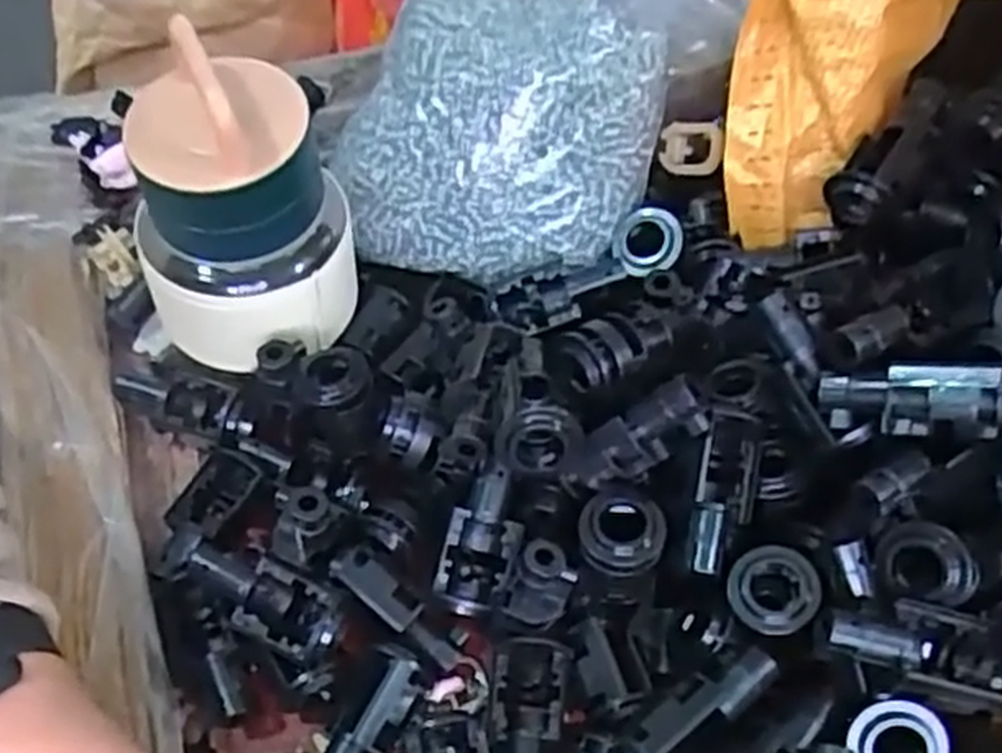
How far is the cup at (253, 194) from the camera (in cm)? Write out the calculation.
Edges: (174, 16), (278, 340)
True size ≈ 12.0 cm
Apparent size = √((278 − 174)² + (340 − 16)²) = 340 px
Focal length ≈ 1000 px
Depth = focal length × true size ÷ apparent size = 1000 × 12.0 ÷ 340 = 35.3 cm
